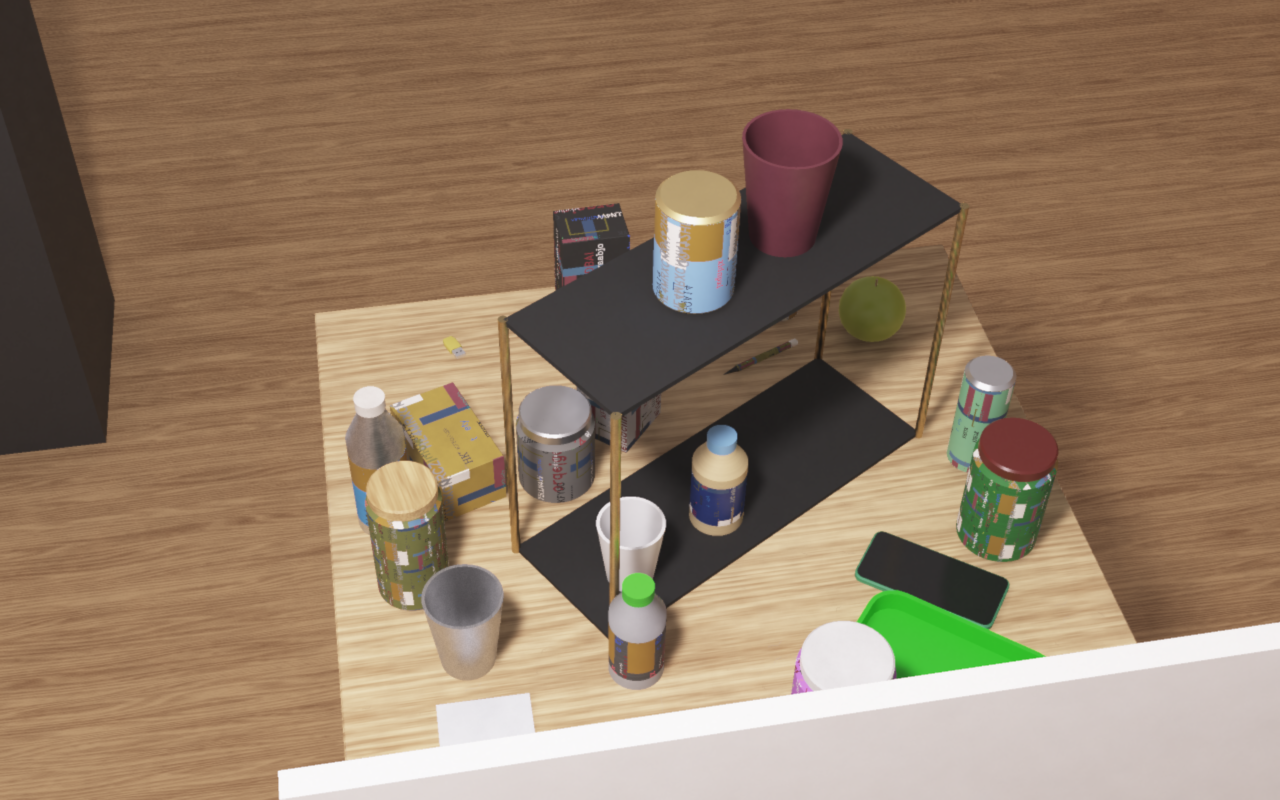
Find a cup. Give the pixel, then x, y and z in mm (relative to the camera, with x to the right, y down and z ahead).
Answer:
(634, 533), at (-6, 135, 1642)

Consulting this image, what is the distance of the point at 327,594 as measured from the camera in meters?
2.764

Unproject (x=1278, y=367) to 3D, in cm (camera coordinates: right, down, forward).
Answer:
(125.4, -6.4, 319.6)

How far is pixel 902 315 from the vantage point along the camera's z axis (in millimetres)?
1873

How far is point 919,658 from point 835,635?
0.622ft

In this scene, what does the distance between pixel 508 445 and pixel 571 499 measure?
17.8cm

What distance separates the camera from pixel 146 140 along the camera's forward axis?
3651 millimetres

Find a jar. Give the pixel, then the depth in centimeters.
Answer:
[1007,489], 159.2 centimeters

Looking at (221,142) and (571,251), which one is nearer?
(571,251)

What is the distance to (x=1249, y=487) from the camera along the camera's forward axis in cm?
297.1

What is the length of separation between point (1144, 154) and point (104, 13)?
99.03 inches

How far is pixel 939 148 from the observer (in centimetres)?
368.0

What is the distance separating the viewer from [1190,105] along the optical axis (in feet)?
12.517

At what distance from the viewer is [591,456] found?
5.577 feet

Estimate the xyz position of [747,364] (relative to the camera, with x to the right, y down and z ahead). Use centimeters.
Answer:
(12.3, -4.1, 186.6)

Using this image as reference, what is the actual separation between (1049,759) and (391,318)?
3.389ft

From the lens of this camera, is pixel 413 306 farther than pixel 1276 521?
No

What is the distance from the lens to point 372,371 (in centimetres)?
185.7

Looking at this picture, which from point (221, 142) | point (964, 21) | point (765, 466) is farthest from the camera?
point (964, 21)
